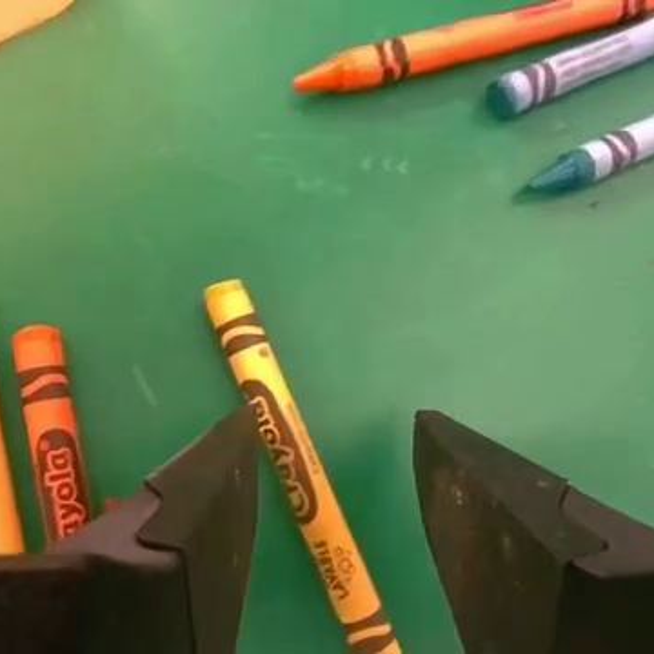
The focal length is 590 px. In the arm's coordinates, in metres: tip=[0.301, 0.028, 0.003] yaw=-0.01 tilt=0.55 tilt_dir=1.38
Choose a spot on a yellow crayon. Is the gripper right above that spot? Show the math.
Yellow crayon: pixel (278, 436)
Spot straight below the gripper: (329, 436)
Gap right in the picture ~ -0.011 m
Gap up in the picture ~ -0.001 m
Picture right, in the arm's axes = (cos(yaw), sin(yaw)) = (cos(-0.01), sin(-0.01)) = (1.000, -0.010)
Picture up, in the arm's axes = (-sin(yaw), cos(yaw)) = (0.010, 1.000)
Move = gap right * picture right + gap up * picture up = -0.011 * (1.000, -0.010) + (-0.001) * (0.010, 1.000) = (-0.011, -0.001) m
Target = tip + move = (0.301, 0.028) + (-0.011, -0.001) = (0.290, 0.027) m
Distance to move = sqrt((-0.011)**2 + (-0.001)**2) = 0.011 m
Lined up (within 0.02 m)? 0.011 < 0.02, so yes
